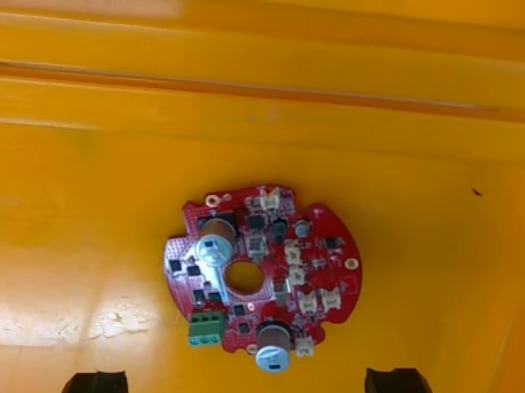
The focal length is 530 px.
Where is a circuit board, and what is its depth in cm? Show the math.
Pixel: (309, 269)
Edges: (164, 264), (361, 274)
Size in pixels = sqrt((361 - 164)^2 + (274 - 264)^2) = 197 px
True size: about 9.2 cm
Depth = focal length * true size / size in pixels = 530 * 9.2 / 197 = 24.8 cm
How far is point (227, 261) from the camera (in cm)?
22.4
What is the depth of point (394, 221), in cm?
25.1
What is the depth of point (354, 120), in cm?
16.5
